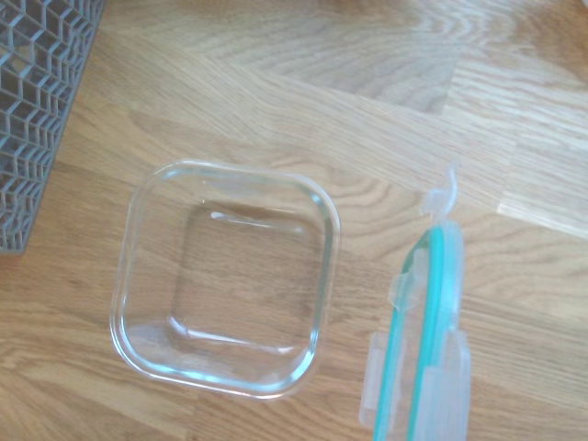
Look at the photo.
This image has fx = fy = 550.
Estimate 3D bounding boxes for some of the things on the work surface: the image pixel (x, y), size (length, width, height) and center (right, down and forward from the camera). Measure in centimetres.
square glass container: [225, 272], [14.6, 14.6, 5.2], [-5.3, 3.3, 35.1] cm

